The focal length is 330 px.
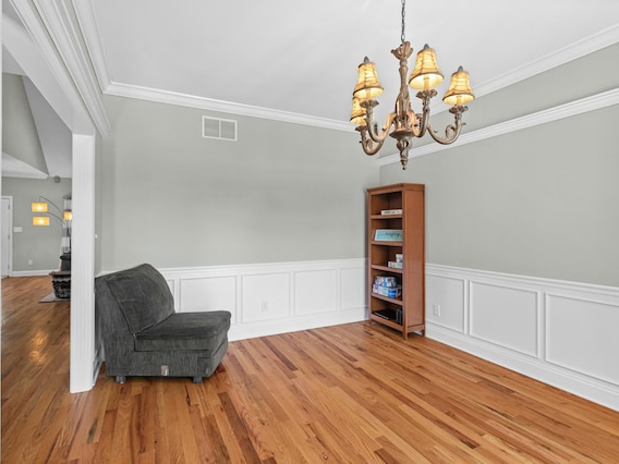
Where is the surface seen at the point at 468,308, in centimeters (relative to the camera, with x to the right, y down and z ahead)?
(163, 79, 334)

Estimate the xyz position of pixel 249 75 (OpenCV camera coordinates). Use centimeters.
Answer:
(-57, -147, 305)

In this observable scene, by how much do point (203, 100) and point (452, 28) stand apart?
2500mm

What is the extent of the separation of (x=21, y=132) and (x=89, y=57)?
5047mm

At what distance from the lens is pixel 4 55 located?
6.03 feet

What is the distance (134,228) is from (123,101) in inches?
50.3

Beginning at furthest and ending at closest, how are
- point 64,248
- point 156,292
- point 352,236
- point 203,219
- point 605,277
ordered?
1. point 64,248
2. point 352,236
3. point 203,219
4. point 156,292
5. point 605,277

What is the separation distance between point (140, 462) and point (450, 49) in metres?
3.50

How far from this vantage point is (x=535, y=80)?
9.21 ft

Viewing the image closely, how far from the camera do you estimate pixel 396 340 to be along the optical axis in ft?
12.0

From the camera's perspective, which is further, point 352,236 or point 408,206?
point 352,236

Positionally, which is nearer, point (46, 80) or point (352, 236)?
point (46, 80)

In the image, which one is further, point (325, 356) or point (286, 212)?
point (286, 212)

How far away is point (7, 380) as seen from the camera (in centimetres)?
271

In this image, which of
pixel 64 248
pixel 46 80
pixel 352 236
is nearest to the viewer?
pixel 46 80

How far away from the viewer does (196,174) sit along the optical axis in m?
3.56

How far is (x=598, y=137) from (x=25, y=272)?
35.6 ft

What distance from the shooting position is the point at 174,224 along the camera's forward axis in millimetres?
3453

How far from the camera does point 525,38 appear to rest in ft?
8.11

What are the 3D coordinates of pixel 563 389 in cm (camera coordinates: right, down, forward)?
(202, 125, 258)

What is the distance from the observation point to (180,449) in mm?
1894

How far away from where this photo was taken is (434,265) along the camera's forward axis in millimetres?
3750

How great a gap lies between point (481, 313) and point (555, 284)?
0.75m
